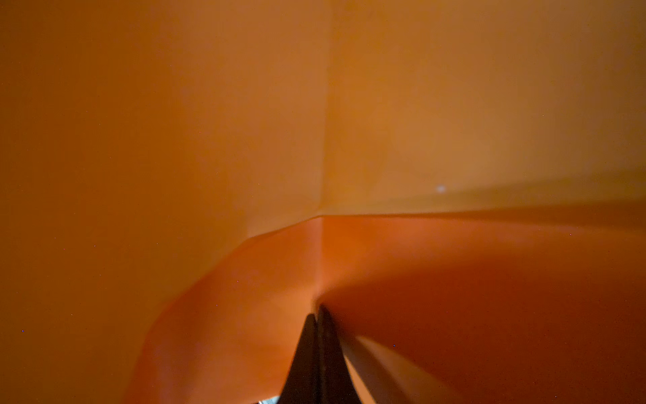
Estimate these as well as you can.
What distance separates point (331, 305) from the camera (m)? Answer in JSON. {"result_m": 0.096}
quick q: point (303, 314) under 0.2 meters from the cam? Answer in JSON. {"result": true}
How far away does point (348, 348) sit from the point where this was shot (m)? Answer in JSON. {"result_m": 0.087}
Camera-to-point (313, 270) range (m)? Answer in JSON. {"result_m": 0.101}
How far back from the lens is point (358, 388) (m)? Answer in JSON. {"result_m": 0.086}
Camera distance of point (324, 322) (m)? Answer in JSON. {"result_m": 0.084}
